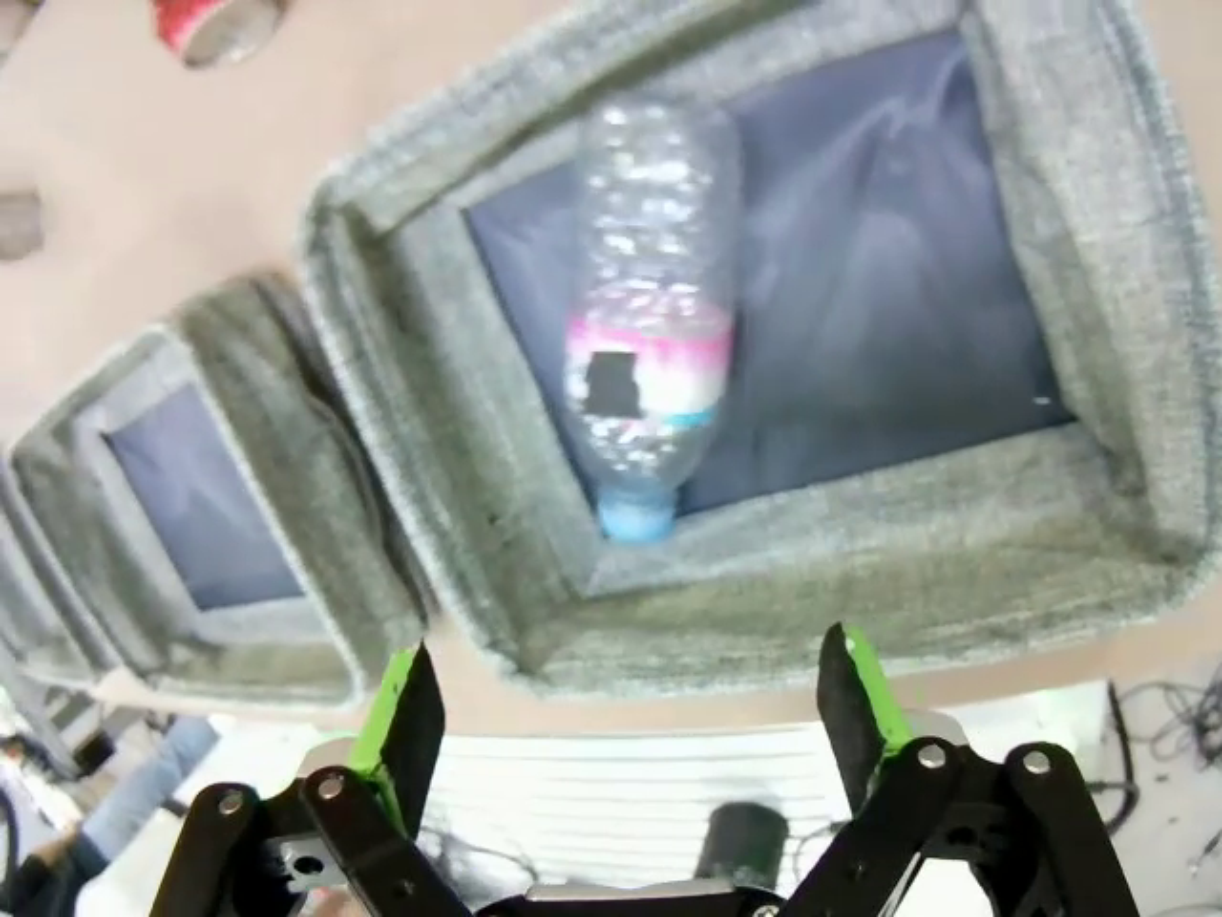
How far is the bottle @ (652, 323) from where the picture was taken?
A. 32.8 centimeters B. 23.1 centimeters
B.
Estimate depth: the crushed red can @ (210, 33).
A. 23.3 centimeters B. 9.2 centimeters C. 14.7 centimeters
A.
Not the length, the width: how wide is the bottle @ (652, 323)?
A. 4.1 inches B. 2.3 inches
B.
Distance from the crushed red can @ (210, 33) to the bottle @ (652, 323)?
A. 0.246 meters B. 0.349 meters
A.
